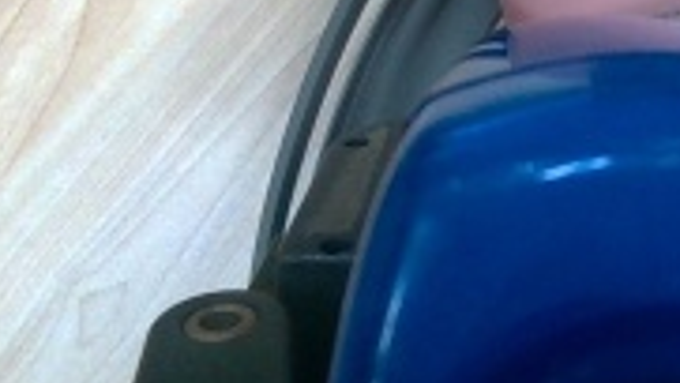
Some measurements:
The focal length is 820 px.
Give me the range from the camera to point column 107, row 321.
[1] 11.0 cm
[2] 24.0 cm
[2] 24.0 cm
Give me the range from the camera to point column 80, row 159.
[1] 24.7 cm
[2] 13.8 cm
[1] 24.7 cm
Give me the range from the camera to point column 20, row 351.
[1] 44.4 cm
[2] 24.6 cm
[2] 24.6 cm
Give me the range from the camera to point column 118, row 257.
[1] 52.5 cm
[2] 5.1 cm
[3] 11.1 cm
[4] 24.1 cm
[4] 24.1 cm
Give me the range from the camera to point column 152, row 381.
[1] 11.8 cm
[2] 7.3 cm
[2] 7.3 cm
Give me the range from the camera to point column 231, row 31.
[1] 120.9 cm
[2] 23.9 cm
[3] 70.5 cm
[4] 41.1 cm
[2] 23.9 cm
